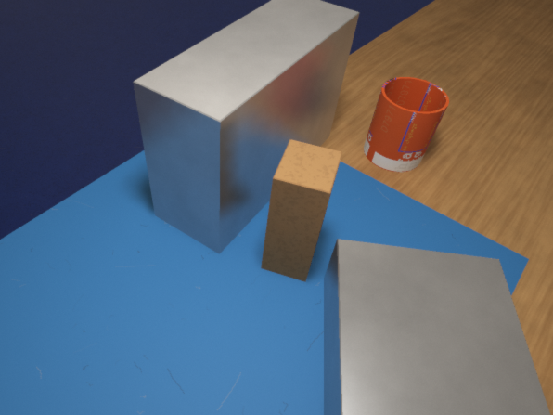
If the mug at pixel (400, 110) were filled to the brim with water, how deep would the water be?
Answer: 74 mm
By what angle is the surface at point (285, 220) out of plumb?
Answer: 0°
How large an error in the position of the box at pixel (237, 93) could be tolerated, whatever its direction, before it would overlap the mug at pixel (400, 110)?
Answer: 43 mm
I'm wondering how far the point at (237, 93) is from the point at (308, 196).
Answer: 94 mm
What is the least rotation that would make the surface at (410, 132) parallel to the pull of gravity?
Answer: 1°
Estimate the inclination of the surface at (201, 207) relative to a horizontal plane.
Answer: 90°
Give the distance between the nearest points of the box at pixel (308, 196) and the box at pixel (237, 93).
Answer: 28 mm
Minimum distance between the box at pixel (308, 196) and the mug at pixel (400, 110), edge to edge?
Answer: 147 mm
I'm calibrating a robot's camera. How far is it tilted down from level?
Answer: 46°
